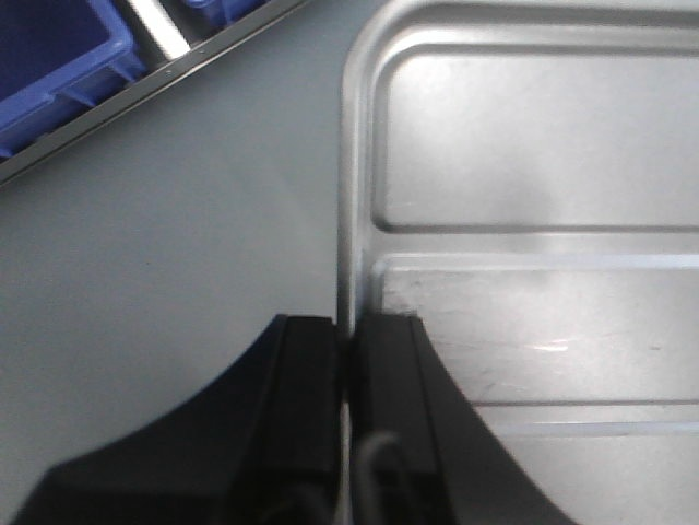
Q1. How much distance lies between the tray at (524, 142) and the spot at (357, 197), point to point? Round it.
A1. 0.04 meters

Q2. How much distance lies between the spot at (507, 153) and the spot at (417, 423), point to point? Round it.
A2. 0.06 meters

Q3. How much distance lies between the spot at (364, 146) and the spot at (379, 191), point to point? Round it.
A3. 0.01 meters

